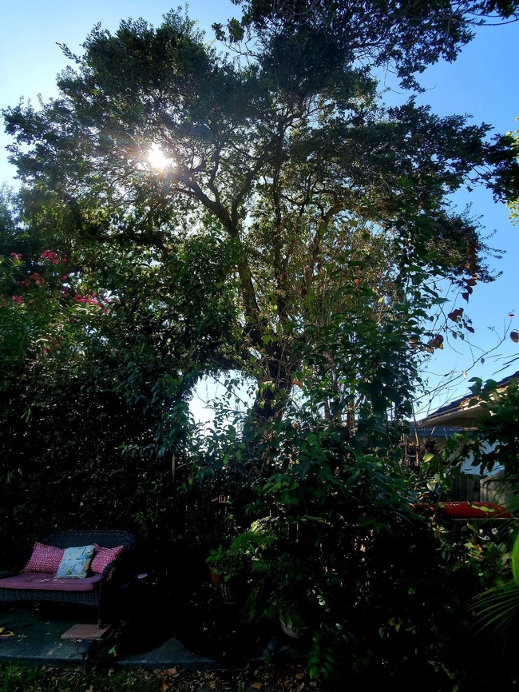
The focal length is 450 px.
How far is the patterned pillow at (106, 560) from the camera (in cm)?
442.6
